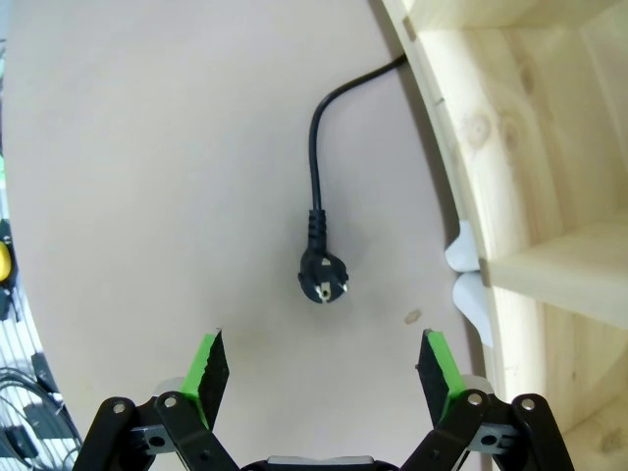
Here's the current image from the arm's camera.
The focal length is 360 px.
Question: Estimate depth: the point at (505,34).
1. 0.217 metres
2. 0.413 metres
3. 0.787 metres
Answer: 1. 0.217 metres

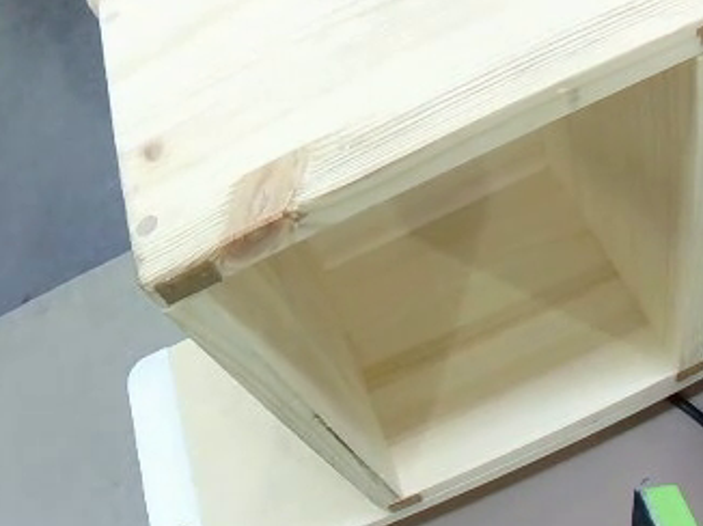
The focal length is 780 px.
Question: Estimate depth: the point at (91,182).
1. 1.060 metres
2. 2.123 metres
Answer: 2. 2.123 metres

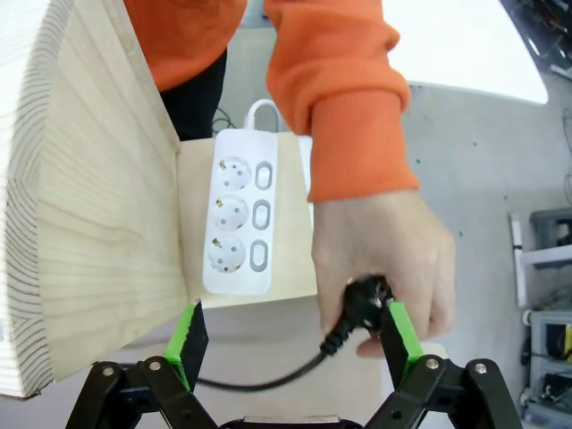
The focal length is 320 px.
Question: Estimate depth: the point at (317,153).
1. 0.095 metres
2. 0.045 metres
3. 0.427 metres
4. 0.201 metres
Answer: 4. 0.201 metres

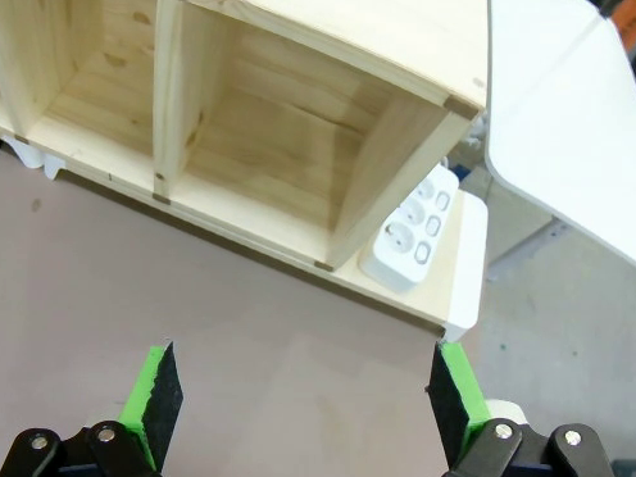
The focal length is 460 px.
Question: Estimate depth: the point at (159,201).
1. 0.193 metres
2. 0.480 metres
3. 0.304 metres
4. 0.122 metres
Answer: 2. 0.480 metres

